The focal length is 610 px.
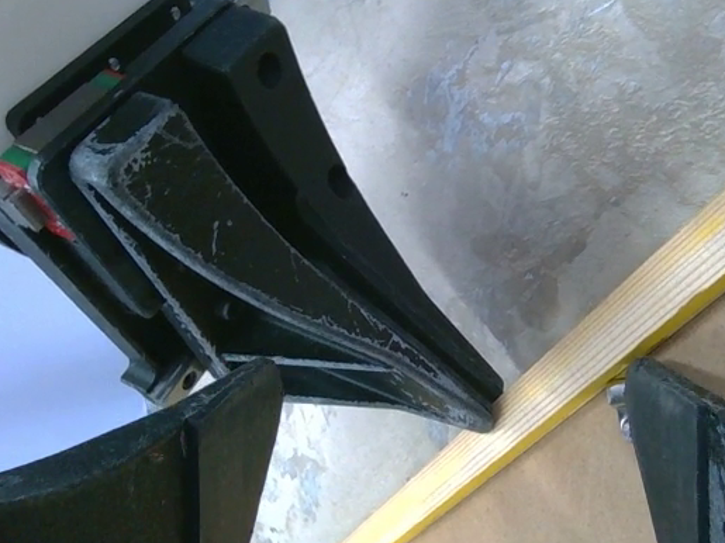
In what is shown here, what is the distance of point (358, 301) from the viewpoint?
0.515 ft

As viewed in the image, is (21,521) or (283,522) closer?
(21,521)

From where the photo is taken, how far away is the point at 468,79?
22.6 centimetres

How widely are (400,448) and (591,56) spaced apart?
0.166m

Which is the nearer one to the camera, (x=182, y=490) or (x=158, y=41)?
(x=182, y=490)

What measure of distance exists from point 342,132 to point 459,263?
0.117 m

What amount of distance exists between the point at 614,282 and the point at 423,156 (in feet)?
0.354

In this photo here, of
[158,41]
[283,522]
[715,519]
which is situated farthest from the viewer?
[283,522]

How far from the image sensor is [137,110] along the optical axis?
12.3cm

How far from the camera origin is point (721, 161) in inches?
5.42

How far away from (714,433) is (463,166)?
15.0cm

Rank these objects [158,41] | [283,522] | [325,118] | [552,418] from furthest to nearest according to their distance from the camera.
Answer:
[283,522] > [325,118] > [552,418] > [158,41]

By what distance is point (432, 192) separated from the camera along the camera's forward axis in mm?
242

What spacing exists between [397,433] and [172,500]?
0.169m

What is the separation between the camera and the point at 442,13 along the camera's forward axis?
24.1cm

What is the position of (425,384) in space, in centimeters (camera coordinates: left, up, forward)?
(-1.7, -3.1, 16.3)

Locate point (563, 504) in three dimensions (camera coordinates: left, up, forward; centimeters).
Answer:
(-5.9, -6.9, 17.0)

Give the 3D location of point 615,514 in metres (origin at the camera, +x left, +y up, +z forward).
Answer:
(-0.069, -0.066, 0.155)

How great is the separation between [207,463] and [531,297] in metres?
0.118

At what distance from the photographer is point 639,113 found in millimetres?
159

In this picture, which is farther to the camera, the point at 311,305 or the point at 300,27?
the point at 300,27

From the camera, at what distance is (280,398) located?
0.501ft

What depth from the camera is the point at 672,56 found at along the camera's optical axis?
151 mm
